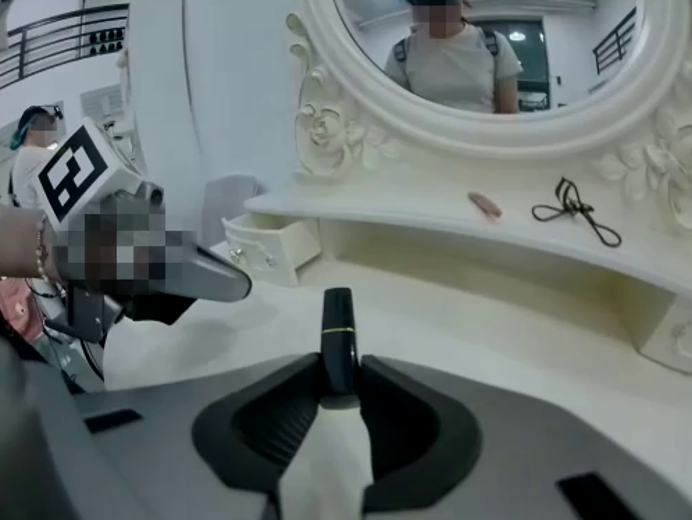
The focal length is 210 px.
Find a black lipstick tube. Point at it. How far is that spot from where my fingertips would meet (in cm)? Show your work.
Where the fingertips would meet: at (331, 349), depth ≈ 10.7 cm
Black lipstick tube: at (338, 338), depth ≈ 11.3 cm
Ahead = object depth − fingertip depth = 11.3 − 10.7 = 0.6 cm
Right of the fingertips ≈ 0.3 cm
Down from the fingertips ≈ -0.4 cm
Total distance = √(ahead² + right² + down²) = √(0.6² + 0.3² + (-0.4)²) = 0.8 cm
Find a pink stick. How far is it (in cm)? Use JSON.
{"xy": [484, 203], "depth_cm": 17.7}
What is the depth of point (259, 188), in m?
0.578
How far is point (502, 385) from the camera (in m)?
0.116
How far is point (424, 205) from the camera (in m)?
0.211
